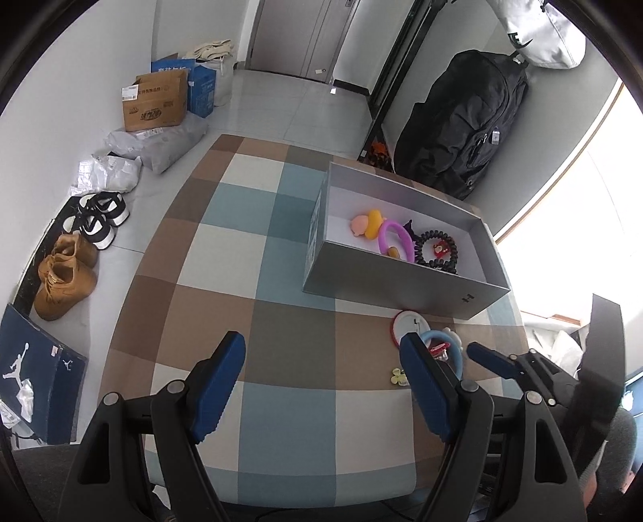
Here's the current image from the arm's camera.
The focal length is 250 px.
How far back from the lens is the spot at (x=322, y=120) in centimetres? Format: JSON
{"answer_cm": 133.2}
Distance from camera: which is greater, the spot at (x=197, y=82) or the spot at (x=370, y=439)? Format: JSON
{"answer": "spot at (x=197, y=82)"}
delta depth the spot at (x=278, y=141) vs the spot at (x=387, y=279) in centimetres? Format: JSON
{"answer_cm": 88.7}
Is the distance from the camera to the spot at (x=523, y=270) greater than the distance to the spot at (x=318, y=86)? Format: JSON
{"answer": false}
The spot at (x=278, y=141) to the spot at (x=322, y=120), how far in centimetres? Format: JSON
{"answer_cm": 46.9}
